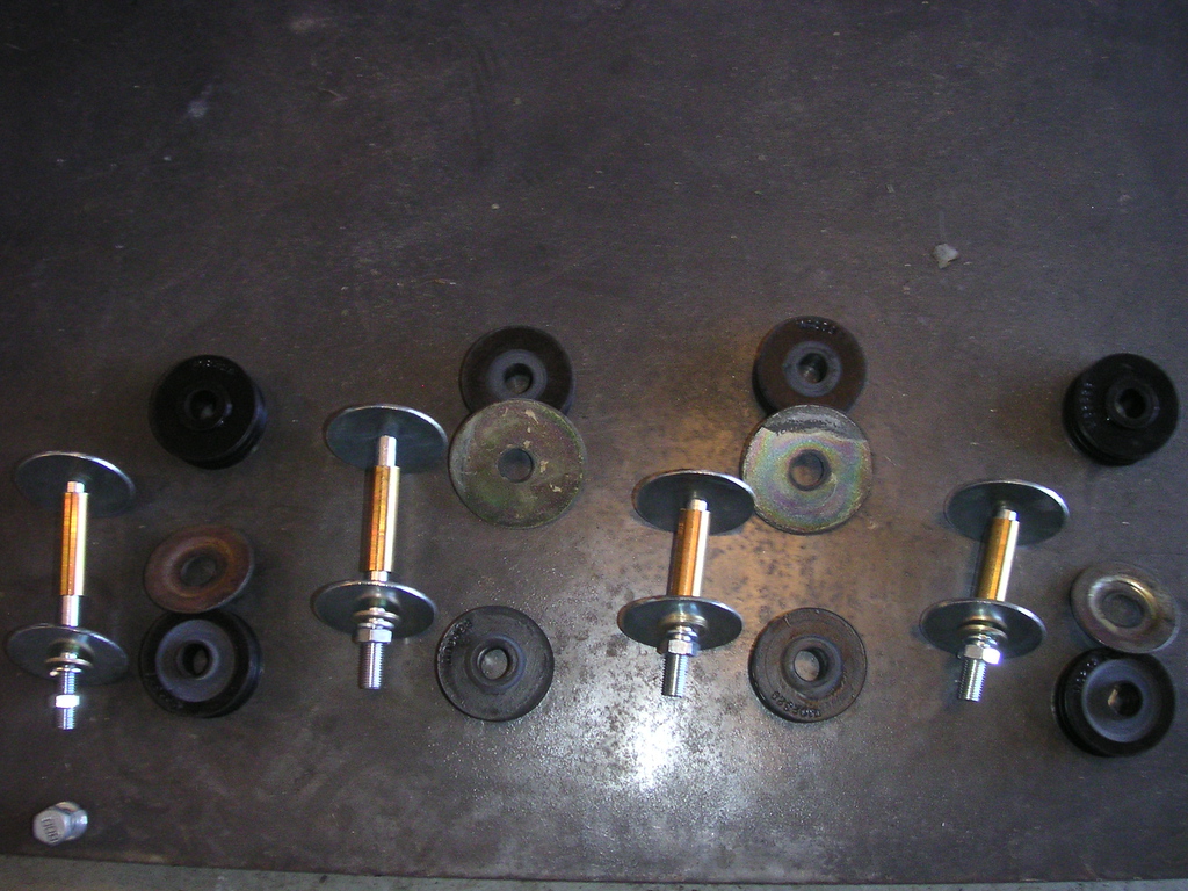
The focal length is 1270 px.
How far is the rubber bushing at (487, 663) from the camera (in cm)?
67.6
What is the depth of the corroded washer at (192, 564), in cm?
60.2
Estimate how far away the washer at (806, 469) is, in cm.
61.8
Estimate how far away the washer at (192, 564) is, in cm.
60.2
